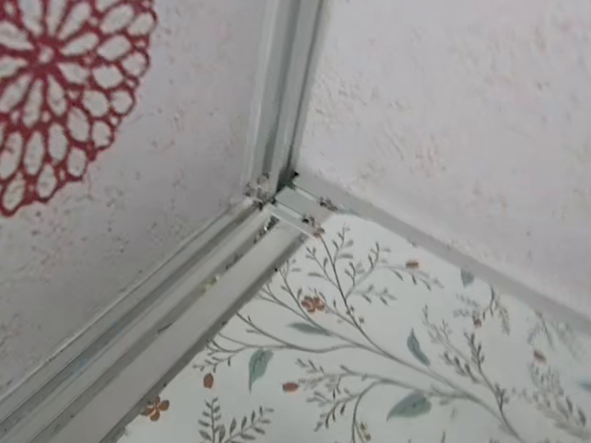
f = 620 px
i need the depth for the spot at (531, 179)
0.465 m

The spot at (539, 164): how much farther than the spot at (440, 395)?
0.069 m

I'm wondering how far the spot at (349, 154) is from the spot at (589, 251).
0.197 m

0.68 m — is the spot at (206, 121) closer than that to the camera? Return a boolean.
true

